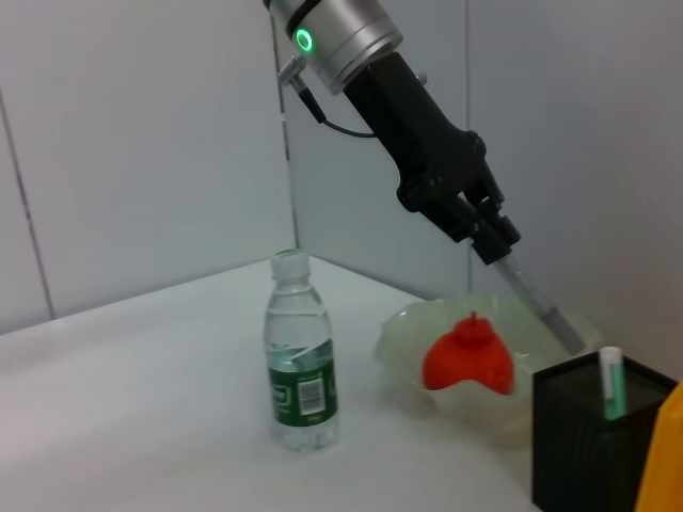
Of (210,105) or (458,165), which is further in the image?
(210,105)

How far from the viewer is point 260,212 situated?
1089mm

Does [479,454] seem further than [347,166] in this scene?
No

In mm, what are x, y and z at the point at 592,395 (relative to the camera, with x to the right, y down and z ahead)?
(180, 101, 479)

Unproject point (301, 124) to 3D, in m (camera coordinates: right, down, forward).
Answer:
(-0.075, -0.215, 1.037)

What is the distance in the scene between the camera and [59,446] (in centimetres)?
62.2

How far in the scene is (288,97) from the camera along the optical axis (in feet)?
3.42

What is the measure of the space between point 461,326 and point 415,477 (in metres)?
0.16

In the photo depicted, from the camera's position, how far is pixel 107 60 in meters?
0.90

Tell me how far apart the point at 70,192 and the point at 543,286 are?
2.131 feet

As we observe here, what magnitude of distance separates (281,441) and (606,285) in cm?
35.4

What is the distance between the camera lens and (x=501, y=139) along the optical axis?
2.362ft

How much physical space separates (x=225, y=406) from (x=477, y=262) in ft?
1.15

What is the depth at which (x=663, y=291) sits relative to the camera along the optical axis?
1.972 feet

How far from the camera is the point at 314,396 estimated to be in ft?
1.83

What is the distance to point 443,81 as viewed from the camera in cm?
76.9

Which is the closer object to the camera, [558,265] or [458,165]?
[458,165]
